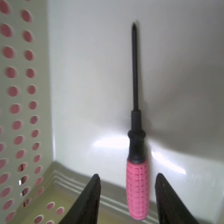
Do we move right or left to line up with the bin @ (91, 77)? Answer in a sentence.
The bin @ (91, 77) lies to the gripper's left.
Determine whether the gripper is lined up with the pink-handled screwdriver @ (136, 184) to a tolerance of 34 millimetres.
yep
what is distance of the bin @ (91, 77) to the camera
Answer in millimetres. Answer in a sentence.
The z-distance from the camera to the bin @ (91, 77) is 120 millimetres.
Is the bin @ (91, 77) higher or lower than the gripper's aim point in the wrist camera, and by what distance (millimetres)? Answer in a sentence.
To line the gripper up with the bin @ (91, 77) in its own frame, it must move 61 millimetres up.
